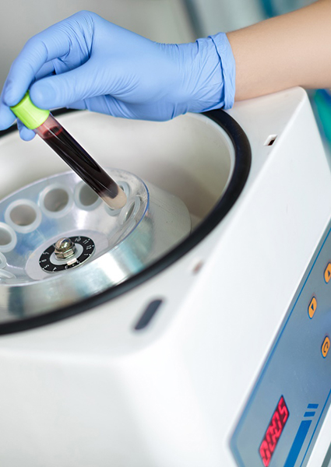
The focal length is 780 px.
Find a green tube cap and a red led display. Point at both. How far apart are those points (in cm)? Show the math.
Green tube cap: at (29, 113), depth: about 50.1 cm
Red led display: at (273, 432), depth: about 47.0 cm
Difference across the image: about 25.1 cm
Depth difference = 50.1 - 47.0 = 3.1 cm
Straight-line distance = sqrt(difference across the image^2 + depth difference^2) = sqrt(25.1^2 + 3.1^2) = 25.3 cm
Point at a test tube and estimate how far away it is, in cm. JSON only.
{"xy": [70, 151], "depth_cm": 52.1}
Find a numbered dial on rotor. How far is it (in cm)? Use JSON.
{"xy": [70, 261], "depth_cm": 54.7}
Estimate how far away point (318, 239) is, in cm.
54.6
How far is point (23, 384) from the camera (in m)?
0.441
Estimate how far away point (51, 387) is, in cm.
43.2
